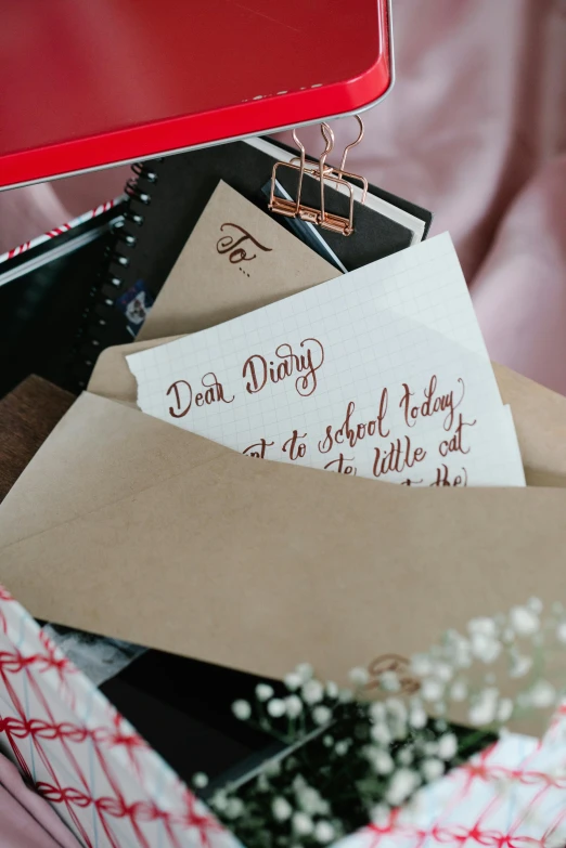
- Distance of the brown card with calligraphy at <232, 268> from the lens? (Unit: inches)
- 19.2 inches
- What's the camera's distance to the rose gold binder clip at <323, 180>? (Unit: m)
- 0.472 meters
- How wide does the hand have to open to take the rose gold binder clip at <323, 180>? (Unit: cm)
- 3.9 centimeters
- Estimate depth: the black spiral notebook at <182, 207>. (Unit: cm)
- 52.3 centimeters
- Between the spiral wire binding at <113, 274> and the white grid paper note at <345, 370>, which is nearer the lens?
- The white grid paper note
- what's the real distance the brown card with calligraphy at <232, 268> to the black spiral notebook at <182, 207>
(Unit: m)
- 0.052 meters
